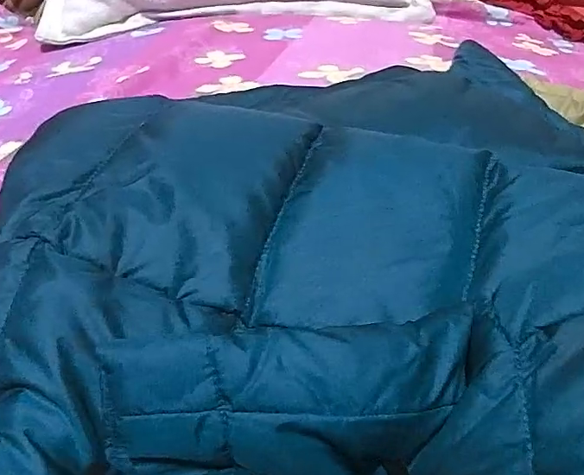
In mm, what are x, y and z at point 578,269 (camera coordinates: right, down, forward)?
(79, 5, 131)

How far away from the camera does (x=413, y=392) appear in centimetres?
11.4

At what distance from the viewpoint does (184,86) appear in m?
0.34

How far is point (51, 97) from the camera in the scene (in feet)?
1.14

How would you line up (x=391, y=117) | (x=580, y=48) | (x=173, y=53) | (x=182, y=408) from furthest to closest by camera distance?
(x=580, y=48) > (x=173, y=53) > (x=391, y=117) > (x=182, y=408)

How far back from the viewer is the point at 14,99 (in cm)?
35.4

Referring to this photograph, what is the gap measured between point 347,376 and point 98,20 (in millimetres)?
481

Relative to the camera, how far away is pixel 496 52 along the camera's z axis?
424 mm

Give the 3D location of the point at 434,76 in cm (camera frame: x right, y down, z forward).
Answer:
(7.0, -8.1, 24.9)

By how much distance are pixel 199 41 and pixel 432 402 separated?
38.4 cm

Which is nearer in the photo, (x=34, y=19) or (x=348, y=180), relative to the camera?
(x=348, y=180)

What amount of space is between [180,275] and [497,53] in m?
0.40

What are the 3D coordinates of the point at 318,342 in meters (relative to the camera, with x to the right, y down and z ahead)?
(0.006, 0.023, 0.116)

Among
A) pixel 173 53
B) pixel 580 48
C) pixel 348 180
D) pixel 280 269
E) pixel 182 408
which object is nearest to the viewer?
pixel 182 408

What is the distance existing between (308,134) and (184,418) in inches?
4.16

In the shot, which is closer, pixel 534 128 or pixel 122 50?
pixel 534 128

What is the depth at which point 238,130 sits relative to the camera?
0.570 ft

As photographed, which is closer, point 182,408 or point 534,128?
point 182,408

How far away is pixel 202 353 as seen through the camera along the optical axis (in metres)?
0.11

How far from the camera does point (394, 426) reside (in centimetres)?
11.1

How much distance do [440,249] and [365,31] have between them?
0.37 m

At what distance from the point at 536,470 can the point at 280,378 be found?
0.06 meters

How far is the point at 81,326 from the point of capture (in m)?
0.11
